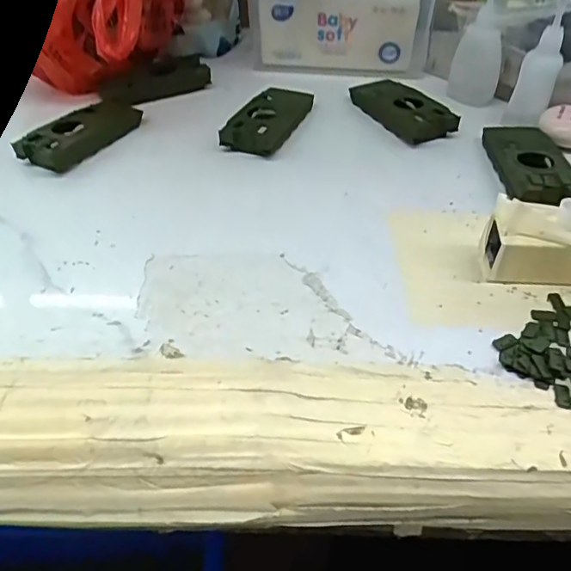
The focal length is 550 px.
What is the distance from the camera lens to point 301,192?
0.400 metres

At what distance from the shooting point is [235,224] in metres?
0.383

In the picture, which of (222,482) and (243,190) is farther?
(243,190)

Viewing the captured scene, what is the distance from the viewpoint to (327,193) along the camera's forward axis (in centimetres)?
40.0

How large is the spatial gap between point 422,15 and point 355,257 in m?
0.283

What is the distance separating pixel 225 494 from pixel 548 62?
1.351 ft

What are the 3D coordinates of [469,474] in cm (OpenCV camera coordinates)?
(8.5, 8.7, 25.2)

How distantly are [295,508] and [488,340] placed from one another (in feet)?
0.462

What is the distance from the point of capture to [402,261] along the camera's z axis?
13.70 inches

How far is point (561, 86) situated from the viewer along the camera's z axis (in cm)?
46.3

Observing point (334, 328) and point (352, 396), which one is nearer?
point (352, 396)

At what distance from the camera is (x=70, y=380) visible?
0.934 feet

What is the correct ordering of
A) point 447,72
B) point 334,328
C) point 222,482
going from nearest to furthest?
point 222,482, point 334,328, point 447,72

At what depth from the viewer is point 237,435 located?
0.848 ft

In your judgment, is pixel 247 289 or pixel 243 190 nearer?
pixel 247 289

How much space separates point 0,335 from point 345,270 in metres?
0.208

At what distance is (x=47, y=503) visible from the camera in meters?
0.256

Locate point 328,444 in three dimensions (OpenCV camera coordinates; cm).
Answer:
(2.1, 7.5, 25.9)

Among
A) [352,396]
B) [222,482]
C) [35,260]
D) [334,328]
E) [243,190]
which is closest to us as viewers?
[222,482]

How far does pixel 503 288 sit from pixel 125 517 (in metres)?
0.247

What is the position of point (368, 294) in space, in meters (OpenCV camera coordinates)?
(0.050, 0.005, 0.331)

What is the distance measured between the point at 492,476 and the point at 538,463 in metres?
0.023

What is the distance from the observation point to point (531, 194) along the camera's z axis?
1.233 ft
